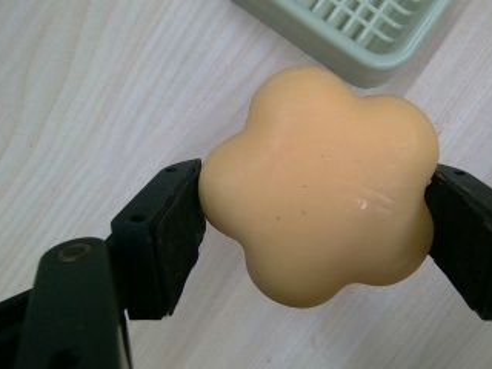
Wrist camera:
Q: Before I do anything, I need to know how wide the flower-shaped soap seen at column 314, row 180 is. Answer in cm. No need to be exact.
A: That'd be about 5 cm.
